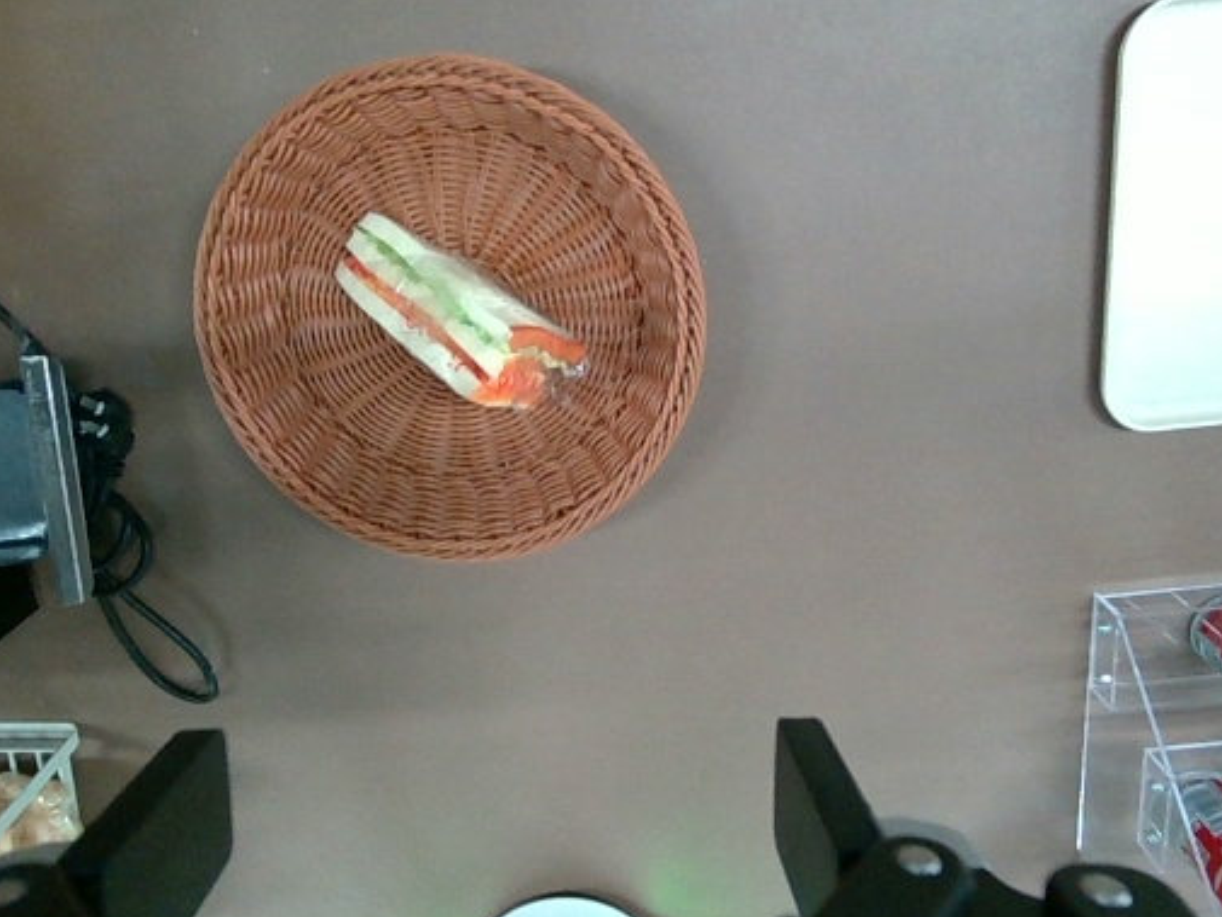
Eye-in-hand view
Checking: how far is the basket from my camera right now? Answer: It's roughly 57.3 centimetres from the lens.
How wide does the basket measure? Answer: I'd estimate 29.2 centimetres.
